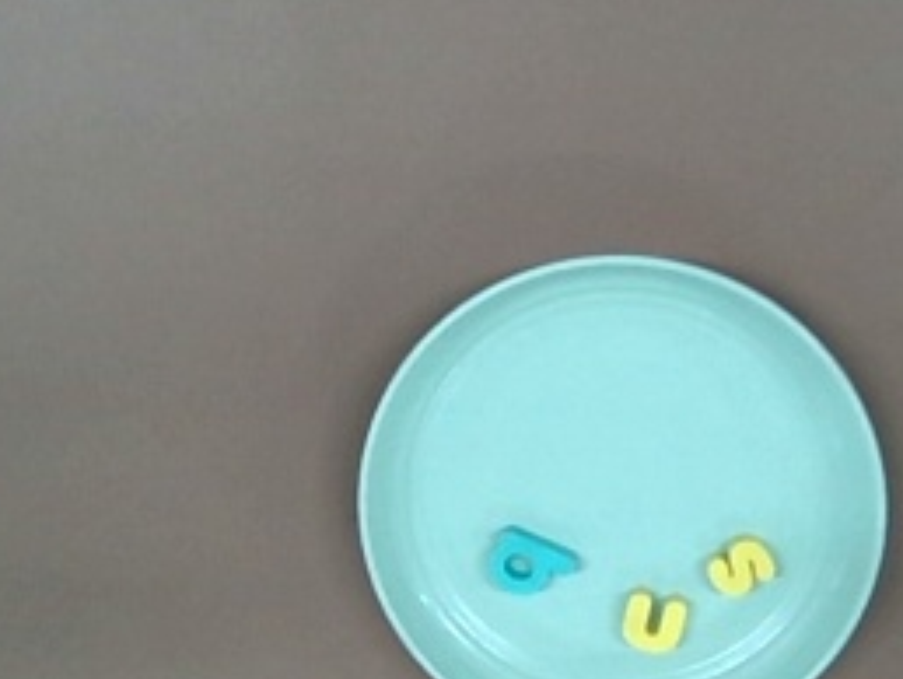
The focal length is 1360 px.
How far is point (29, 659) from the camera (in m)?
0.581
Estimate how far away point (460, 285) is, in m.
0.520
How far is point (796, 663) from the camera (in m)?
0.527
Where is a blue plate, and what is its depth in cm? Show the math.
Location: (617, 425)
Edge pixels: (358, 505), (883, 505)
Apparent size = 883 − 358 = 525 px
Actual size ≈ 19.9 cm
Distance from the camera = focal length × actual size / apparent size = 1360 × 19.9 / 525 = 51.6 cm
